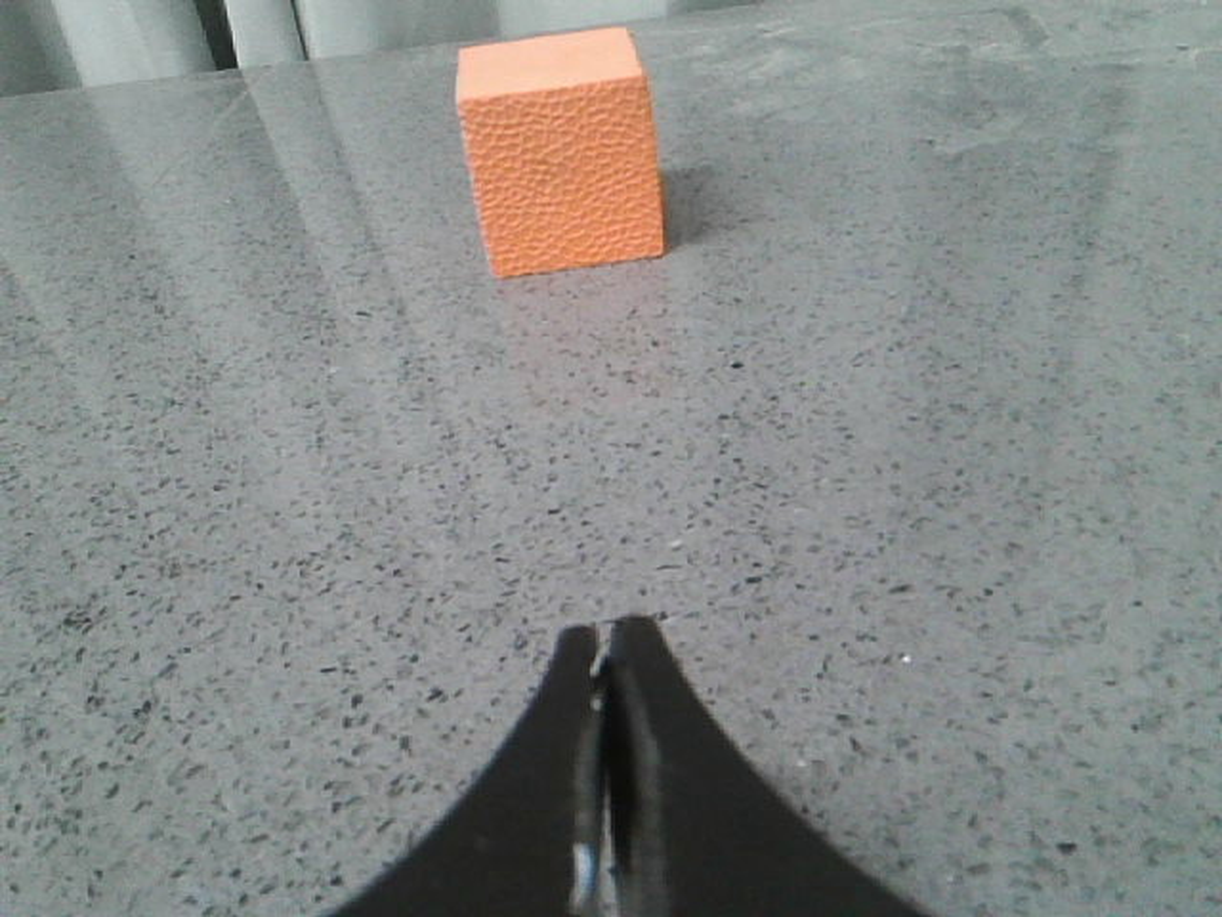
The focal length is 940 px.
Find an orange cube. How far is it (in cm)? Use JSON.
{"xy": [558, 146], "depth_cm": 29.3}
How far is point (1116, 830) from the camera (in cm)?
14.3
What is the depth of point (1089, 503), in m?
0.200
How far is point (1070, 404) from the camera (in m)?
0.228
